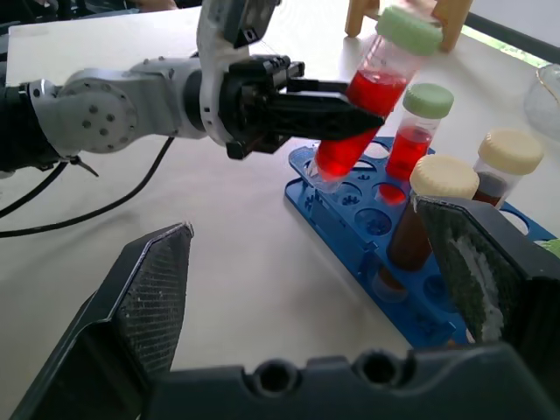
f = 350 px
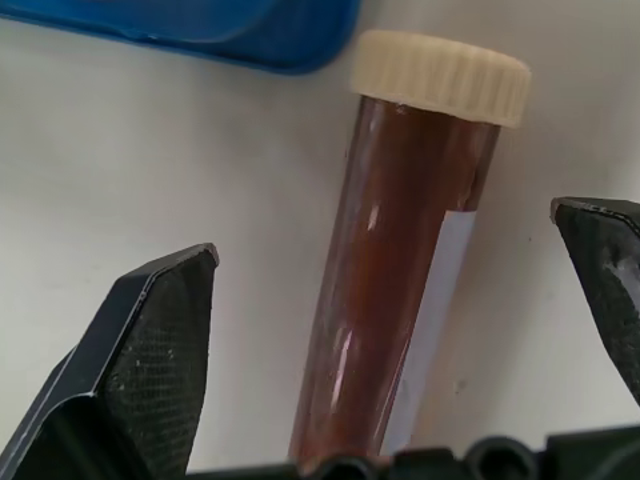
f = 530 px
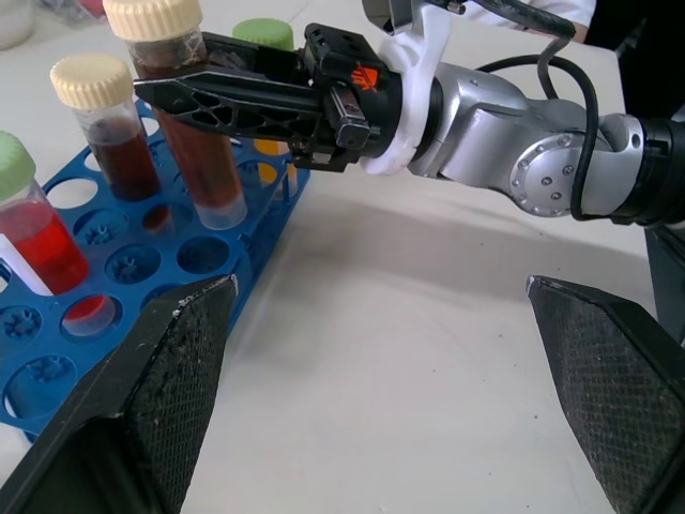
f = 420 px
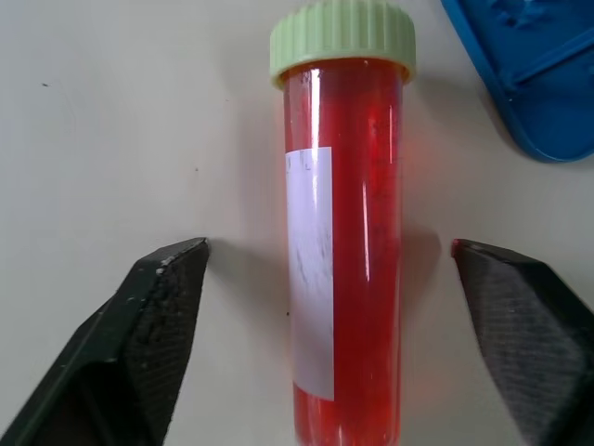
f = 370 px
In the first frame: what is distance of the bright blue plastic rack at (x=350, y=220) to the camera 265mm
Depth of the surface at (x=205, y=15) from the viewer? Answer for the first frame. 205mm
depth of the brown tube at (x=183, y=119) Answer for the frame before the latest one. 175mm
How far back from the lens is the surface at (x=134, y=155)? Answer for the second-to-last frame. 230mm
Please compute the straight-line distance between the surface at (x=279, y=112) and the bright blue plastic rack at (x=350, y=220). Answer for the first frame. 99mm
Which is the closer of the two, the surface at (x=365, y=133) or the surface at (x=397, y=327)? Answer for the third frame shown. the surface at (x=365, y=133)
